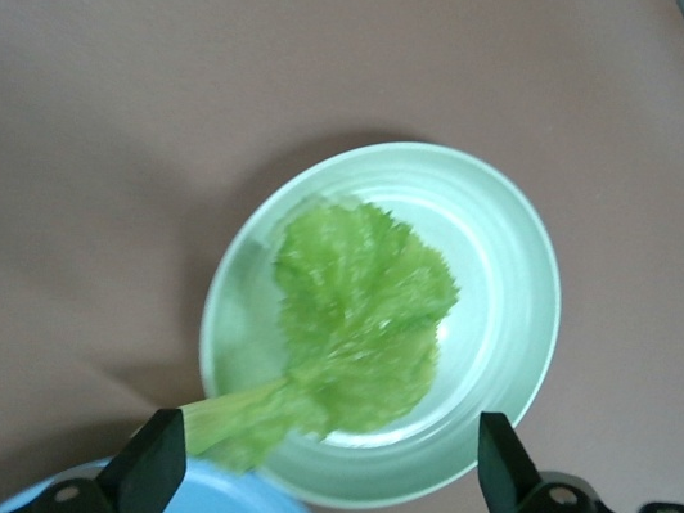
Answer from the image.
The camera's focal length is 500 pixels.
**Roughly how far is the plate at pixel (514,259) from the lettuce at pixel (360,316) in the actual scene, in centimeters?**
9.6 cm

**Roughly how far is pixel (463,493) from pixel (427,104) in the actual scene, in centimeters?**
23.9 cm

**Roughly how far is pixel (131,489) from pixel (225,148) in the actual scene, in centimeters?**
15.6 cm

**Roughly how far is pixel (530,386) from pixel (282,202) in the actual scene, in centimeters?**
17.7 cm

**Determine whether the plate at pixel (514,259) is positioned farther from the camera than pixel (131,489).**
yes

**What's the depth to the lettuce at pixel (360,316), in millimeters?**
244 mm

